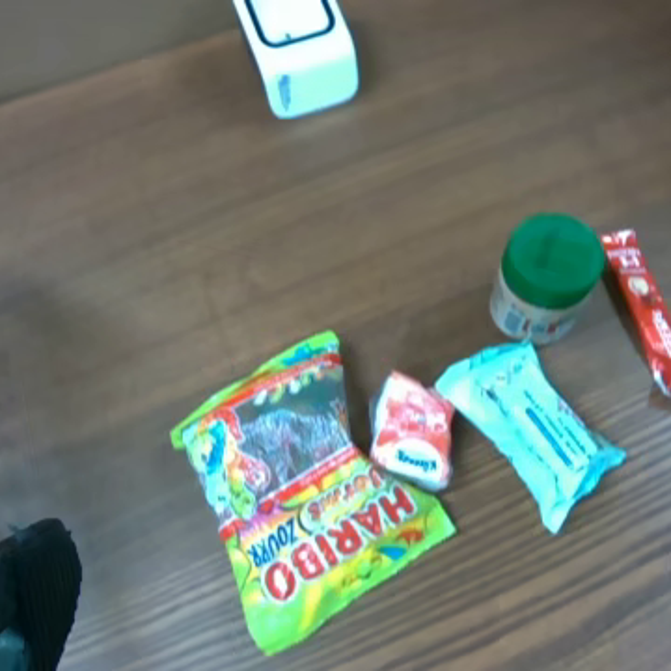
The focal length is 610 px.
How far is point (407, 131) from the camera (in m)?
0.57
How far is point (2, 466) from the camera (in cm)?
43.7
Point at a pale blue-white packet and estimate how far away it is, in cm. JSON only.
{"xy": [494, 384], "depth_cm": 41.4}
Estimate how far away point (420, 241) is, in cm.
51.7
